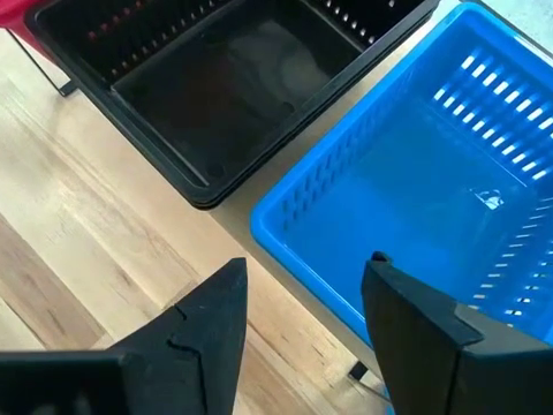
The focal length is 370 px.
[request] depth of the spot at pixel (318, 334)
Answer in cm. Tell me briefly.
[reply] The depth of the spot at pixel (318, 334) is 33.5 cm.
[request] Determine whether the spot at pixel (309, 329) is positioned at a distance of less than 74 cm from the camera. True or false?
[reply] True.
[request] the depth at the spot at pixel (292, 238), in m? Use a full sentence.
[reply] The spot at pixel (292, 238) has a depth from the camera of 0.203 m.
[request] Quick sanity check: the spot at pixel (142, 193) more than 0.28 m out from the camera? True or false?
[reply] True.
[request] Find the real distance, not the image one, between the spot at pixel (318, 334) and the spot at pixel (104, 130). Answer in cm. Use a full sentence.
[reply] Taking depth into account, the spot at pixel (318, 334) and the spot at pixel (104, 130) are 28.4 cm apart.
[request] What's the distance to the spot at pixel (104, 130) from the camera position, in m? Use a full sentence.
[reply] The spot at pixel (104, 130) is at a depth of 0.366 m.
